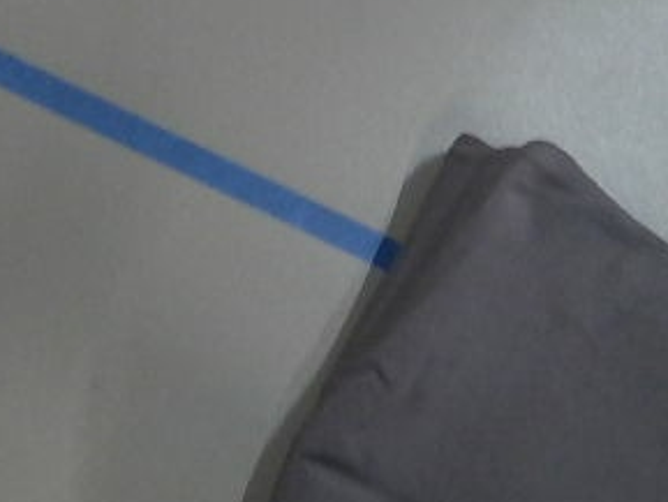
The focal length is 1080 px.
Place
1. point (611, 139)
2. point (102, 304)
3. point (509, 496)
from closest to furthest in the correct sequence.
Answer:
point (102, 304) → point (509, 496) → point (611, 139)

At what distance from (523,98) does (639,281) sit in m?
0.069

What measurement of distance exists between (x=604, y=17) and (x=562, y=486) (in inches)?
6.26

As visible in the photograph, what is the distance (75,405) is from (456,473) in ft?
0.350

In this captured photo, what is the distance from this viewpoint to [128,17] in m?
0.313

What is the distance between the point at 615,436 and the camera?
1.064 ft

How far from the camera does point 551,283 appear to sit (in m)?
0.332

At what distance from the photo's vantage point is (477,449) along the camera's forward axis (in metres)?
0.310

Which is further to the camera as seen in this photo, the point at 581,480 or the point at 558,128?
the point at 558,128

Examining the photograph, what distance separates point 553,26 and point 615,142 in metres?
0.044

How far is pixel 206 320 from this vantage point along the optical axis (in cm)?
29.6

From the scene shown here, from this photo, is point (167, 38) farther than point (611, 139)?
No

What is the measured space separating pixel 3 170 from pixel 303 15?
0.337 feet

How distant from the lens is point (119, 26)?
12.26 inches

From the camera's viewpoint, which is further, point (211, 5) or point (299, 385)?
point (211, 5)

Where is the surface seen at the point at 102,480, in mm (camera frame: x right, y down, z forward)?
(-59, 58, 279)

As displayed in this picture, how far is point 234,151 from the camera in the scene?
0.312 metres

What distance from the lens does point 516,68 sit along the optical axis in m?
0.349

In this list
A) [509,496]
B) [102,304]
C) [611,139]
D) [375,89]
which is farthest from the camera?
[611,139]

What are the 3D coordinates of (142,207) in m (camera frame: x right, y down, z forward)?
(-0.053, -0.012, 0.300)

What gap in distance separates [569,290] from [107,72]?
15.4 centimetres

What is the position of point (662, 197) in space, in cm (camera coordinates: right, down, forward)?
(10.8, -1.8, 35.3)

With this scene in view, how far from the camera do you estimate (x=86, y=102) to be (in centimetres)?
30.2
